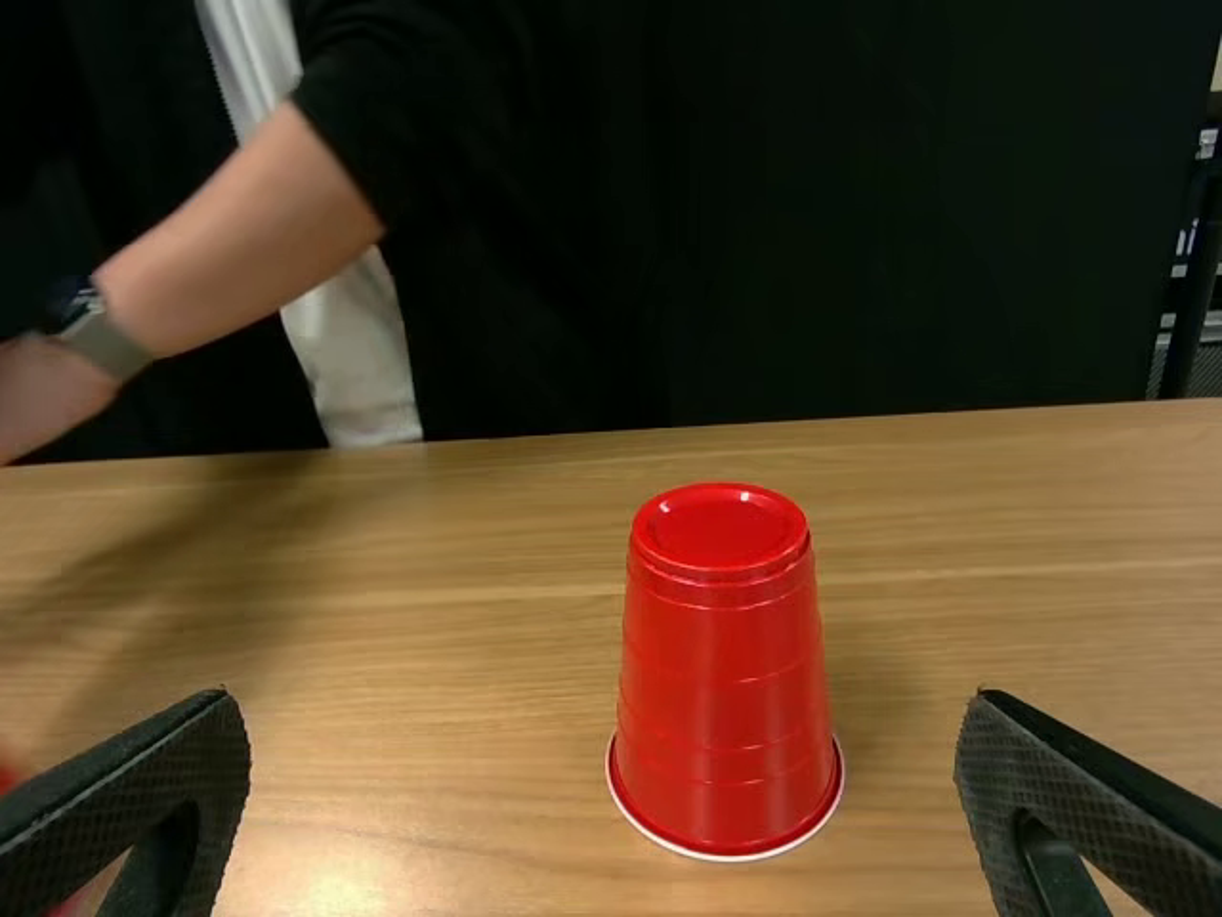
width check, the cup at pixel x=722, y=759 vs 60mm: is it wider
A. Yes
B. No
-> A.
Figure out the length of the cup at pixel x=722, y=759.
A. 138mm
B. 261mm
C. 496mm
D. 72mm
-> A.
